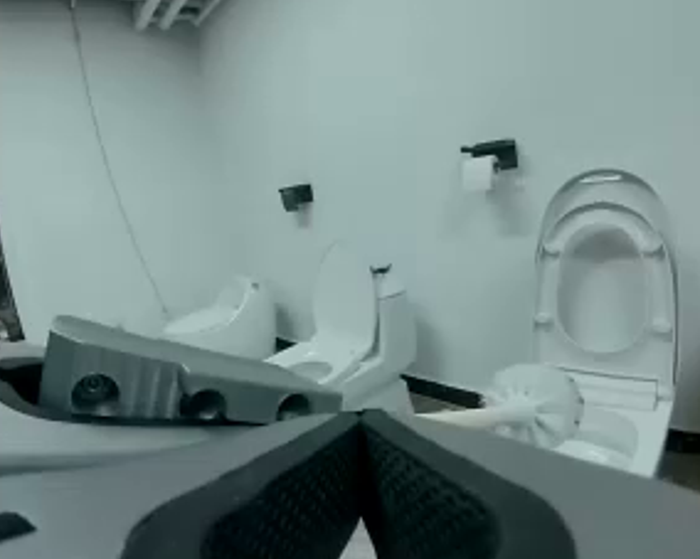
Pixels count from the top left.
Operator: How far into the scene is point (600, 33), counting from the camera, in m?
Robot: Roughly 0.85 m.
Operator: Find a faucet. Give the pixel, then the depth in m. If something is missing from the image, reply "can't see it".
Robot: can't see it
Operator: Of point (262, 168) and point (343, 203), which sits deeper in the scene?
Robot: The more distant is point (262, 168).
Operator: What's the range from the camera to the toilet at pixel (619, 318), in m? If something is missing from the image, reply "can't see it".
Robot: About 0.84 m.
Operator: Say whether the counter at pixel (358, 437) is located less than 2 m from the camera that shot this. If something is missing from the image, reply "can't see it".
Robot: can't see it
